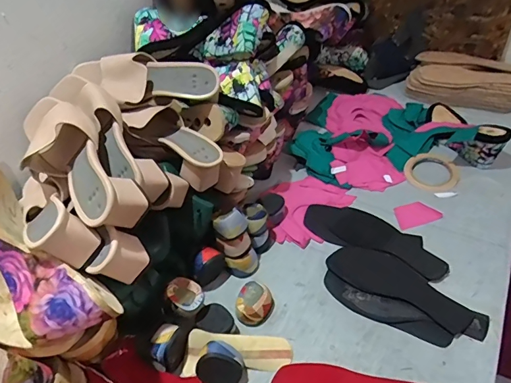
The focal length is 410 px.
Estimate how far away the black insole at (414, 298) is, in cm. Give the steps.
Edge pixels: (326, 263), (488, 329)
True span ≈ 27.3 cm
Apparent span = √((488 - 326)² + (329 - 263)²) = 175 px
Depth = focal length × true span / apparent span = 410 × 27.3 / 175 = 64.0 cm
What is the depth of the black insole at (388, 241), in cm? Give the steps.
Edge pixels: (305, 212), (449, 267)
True span ≈ 26.9 cm
Apparent span = √((449 - 305)² + (267 - 212)²) = 154 px
Depth = focal length × true span / apparent span = 410 × 26.9 / 154 = 71.6 cm
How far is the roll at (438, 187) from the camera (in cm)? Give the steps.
Edge pixels: (405, 164), (458, 181)
True span ≈ 11.2 cm
Apparent span = √((458 - 405)² + (181 - 164)²) = 56 px
Depth = focal length × true span / apparent span = 410 × 11.2 / 56 = 82.0 cm
